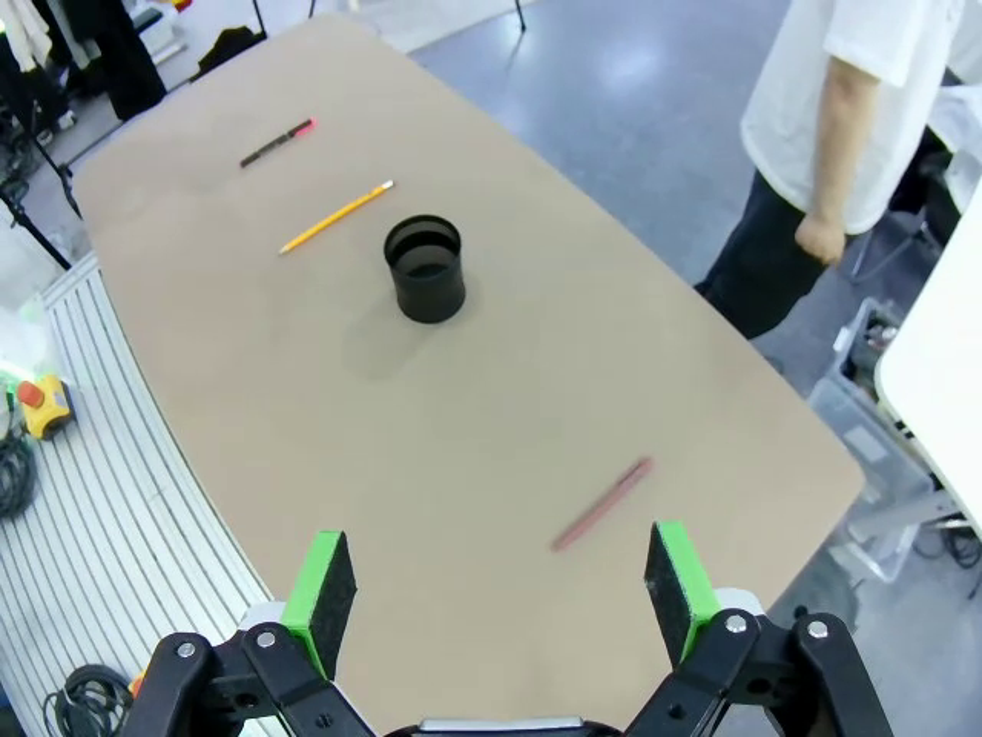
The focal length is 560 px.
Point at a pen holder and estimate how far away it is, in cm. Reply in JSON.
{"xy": [424, 241], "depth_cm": 60.6}
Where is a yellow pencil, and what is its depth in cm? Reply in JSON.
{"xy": [309, 234], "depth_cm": 69.0}
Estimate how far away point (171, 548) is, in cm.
67.3
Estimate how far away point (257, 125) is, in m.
0.779
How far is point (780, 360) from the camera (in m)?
1.610
